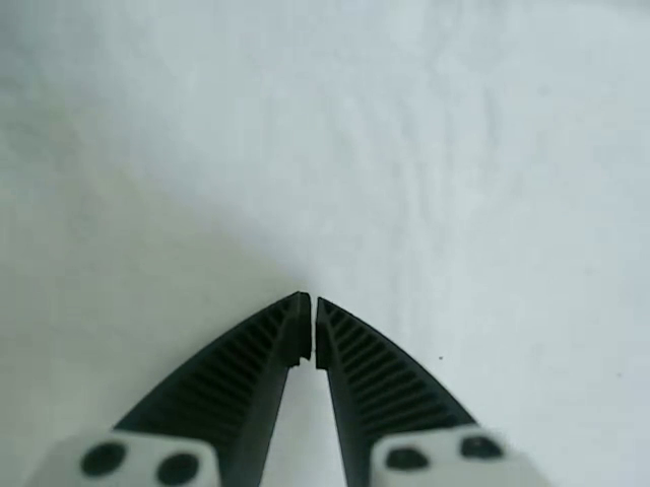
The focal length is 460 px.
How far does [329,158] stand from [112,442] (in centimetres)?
8.3

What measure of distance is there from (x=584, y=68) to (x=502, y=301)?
0.069 m

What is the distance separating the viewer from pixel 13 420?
125 millimetres

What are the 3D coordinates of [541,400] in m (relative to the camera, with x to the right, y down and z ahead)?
(0.061, 0.046, 0.136)

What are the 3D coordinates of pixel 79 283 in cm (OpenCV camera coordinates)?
(-6.8, 1.1, 12.3)

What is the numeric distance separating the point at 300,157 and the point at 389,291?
4.5 centimetres

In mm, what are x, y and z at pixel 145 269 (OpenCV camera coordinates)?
(-51, 7, 124)

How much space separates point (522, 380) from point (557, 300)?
0.084 feet

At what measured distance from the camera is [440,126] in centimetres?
12.6

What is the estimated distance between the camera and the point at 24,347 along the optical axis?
123 mm

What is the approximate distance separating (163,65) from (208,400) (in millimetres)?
85

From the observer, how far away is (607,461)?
0.140 m

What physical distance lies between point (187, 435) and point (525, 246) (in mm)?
101

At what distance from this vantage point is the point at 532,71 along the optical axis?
127mm

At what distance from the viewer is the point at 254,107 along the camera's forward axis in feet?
0.400

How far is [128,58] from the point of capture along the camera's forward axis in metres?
0.118

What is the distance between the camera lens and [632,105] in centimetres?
13.0

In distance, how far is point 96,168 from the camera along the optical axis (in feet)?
0.395
